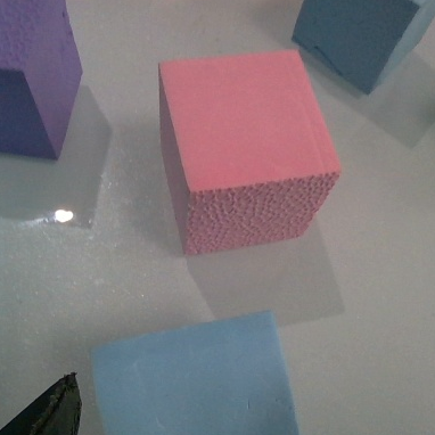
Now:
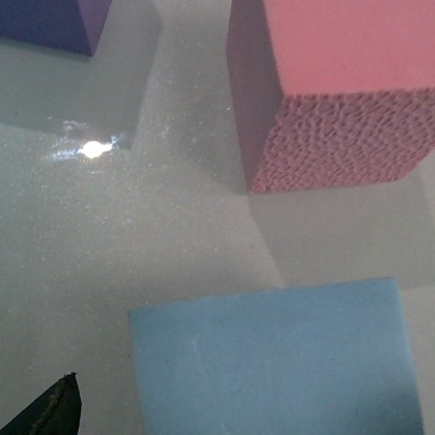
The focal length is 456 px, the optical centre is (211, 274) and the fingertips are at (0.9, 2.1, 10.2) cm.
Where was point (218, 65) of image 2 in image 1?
[156, 158]
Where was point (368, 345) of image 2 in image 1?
[255, 358]
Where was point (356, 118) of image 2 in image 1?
[248, 201]
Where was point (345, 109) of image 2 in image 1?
[237, 196]
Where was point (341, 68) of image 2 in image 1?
[228, 170]
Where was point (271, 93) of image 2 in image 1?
[184, 189]
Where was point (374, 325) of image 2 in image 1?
[258, 344]
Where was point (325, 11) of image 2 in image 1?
[216, 131]
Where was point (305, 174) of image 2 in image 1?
[225, 239]
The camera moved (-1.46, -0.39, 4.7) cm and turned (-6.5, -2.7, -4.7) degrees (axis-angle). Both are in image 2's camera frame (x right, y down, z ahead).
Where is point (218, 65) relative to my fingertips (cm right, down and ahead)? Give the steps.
Same point in image 1: (156, 158)
Lens distortion: small
With the camera's turn undone = (156, 158) rotated by (6.5, 2.7, 4.7) degrees = (188, 98)
Disparity in y = 98 - 65 = 33 px
Pixels from centre = 98 - 274 = -176 px
Depth = (focal length × move down - pixels from centre × move ahead) / disparity = (456 × (-0.39) - (-176) × 4.7) / 33 = (-177.84 - (-827.2)) / 33 = 649.36 / 33 = 19.7 cm
Right of the camera = (x - centre x) × depth / focal length = (218 - 211) × 19.7 / 456 = 0.3 cm
Down from the camera = (y - centre y) × depth / focal length = (65 - 274) × 19.7 / 456 = -9.0 cm
Offset = (right, down, depth) - fingertips = (0.3, -9.0, 19.7) - (0.9, 2.1, 10.2) = (-0.6, -11.1, 9.5) cm
Would the fingertips close on that exact spot? no
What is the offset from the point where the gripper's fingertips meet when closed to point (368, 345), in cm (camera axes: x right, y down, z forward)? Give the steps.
Same point in image 1: (255, 358)
Lens distortion: small
With the camera's turn undone = (255, 358) rotated by (6.5, 2.7, 4.7) degrees = (271, 310)
Disparity in x = 271 - 368 = -97 px
Pixels from centre = 271 - 211 = 60 px
Depth = (focal length × move right - pixels from centre × move ahead) / disparity = (456 × (-1.46) - 60 × 4.7) / (-97) = (-665.76 - 282) / (-97) = -947.76 / (-97) = 9.8 cm
Right of the camera = (x - centre x) × depth / focal length = (368 - 211) × 9.8 / 456 = 3.4 cm
Down from the camera = (y - centre y) × depth / focal length = (345 - 274) × 9.8 / 456 = 1.5 cm
Offset = (right, down, depth) - fingertips = (3.4, 1.5, 9.8) - (0.9, 2.1, 10.2) = (2.5, -0.6, -0.4) cm
Would the fingertips close on that exact spot? maybe
